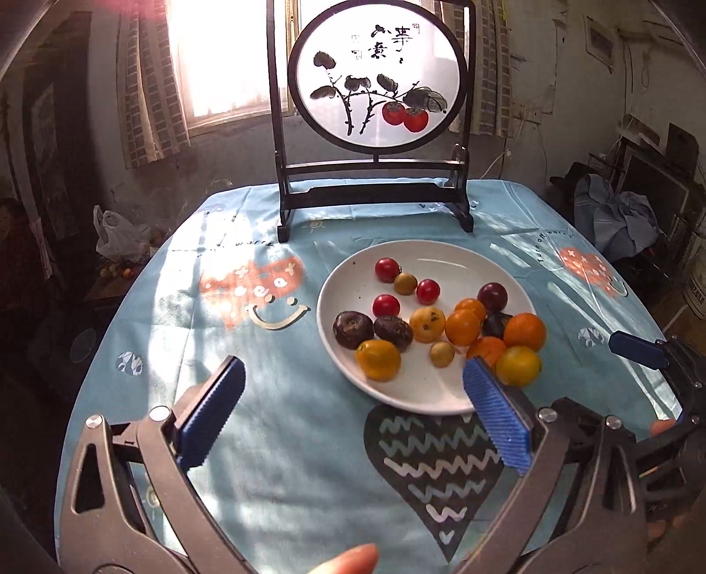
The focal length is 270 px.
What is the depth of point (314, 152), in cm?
101.1
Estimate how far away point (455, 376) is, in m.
0.248
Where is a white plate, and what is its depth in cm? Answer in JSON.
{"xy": [425, 389], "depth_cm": 23.8}
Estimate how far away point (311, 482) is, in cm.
17.9
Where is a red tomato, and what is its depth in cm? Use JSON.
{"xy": [386, 303], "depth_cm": 29.6}
